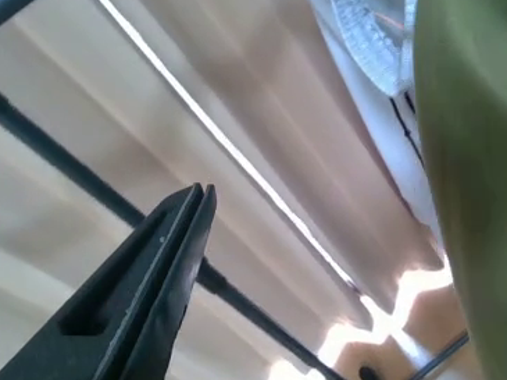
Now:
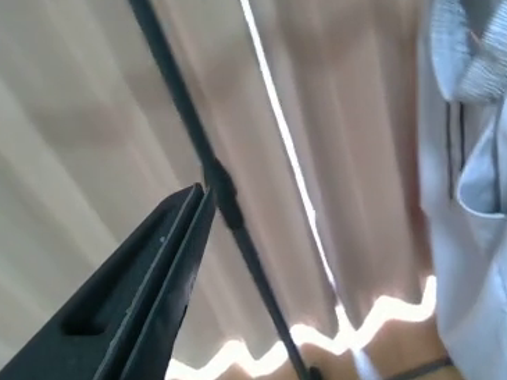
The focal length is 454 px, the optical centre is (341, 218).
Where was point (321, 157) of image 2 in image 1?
[292, 174]
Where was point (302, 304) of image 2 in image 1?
[328, 308]
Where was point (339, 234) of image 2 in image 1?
[339, 237]
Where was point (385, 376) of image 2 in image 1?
[435, 351]
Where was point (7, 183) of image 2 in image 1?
[4, 308]
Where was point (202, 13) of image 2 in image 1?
[117, 85]
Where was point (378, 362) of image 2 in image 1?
[423, 338]
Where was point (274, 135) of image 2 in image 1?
[237, 171]
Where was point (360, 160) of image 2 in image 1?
[331, 162]
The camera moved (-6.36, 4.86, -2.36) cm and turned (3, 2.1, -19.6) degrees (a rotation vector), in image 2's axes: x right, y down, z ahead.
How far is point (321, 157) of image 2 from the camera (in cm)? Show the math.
Match in image 1: (292, 174)
Lens distortion: small
Corrected for the turn = (292, 174) rotated by (-3, -2.1, 19.6) degrees = (289, 181)
Disparity in x = 289 - 321 = -32 px
Pixels from centre = 289 - 341 = -52 px
Depth = (focal length · move right - pixels from centre · move ahead) / disparity = (454 · (-6.36) - (-52) · (-2.36)) / (-32) = (-2887.44 - 122.72) / (-32) = -3010.16 / (-32) = 94.1 cm
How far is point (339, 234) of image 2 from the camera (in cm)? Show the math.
Match in image 1: (339, 237)
Lens distortion: small
Corrected for the turn = (339, 237) rotated by (-3, -2.1, 19.6) degrees = (312, 256)
Disparity in x = 312 - 339 = -27 px
Pixels from centre = 312 - 341 = -29 px
Depth = (focal length · move right - pixels from centre · move ahead) / disparity = (454 · (-6.36) - (-29) · (-2.36)) / (-27) = (-2887.44 - 68.44) / (-27) = -2955.88 / (-27) = 109.5 cm
